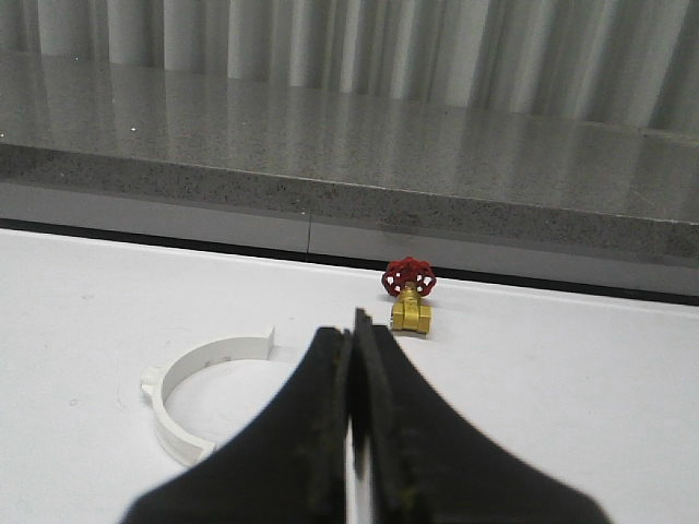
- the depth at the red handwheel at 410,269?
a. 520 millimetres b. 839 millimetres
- a.
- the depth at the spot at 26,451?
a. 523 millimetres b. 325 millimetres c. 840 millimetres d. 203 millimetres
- b.
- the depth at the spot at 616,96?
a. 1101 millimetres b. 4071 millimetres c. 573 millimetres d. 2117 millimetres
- a.
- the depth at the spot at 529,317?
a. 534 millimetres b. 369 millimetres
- a.
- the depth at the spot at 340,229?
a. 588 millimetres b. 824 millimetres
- a.
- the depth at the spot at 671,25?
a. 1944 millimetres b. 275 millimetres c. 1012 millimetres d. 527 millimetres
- c.
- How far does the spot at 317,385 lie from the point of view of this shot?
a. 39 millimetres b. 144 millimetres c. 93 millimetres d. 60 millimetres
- c.
